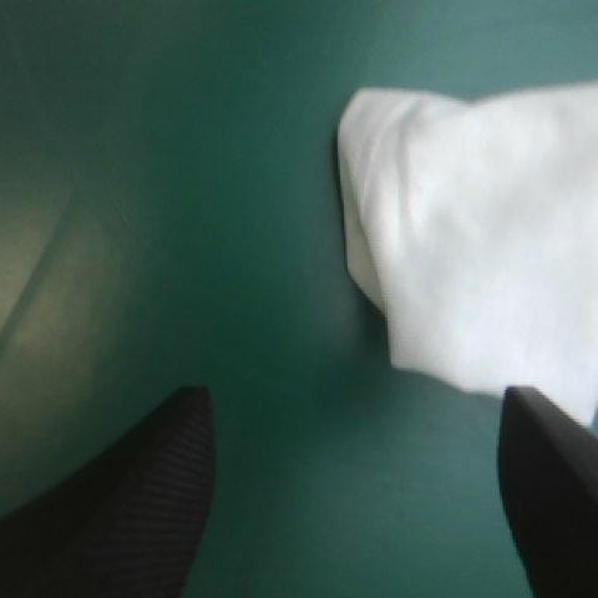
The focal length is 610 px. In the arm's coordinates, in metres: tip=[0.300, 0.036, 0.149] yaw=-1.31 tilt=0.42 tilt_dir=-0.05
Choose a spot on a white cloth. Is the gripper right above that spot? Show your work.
White cloth: pixel (556, 239)
Where the gripper would land: (331, 380)
Gap right in the picture ≈ 0.065 m
Gap up in the picture ≈ 0.041 m
Picture right, in the arm's axes = (cos(yaw), sin(yaw)) = (cos(-1.31), sin(-1.31)) = (0.258, -0.966)
Picture up, in the arm's axes = (-sin(yaw), cos(yaw)) = (0.966, 0.258)
Move = gap right × picture right + gap up × picture up = 0.065 × (0.258, -0.966) + 0.041 × (0.966, 0.258) = (0.056, -0.052) m
New position = tip + move = (0.300, 0.036) + (0.056, -0.052) = (0.356, -0.016) m
Distance to move = √(0.056² + (-0.052)²) = 0.076 m
Lined up (within 0.02 m)? 0.076 ≥ 0.02, so no
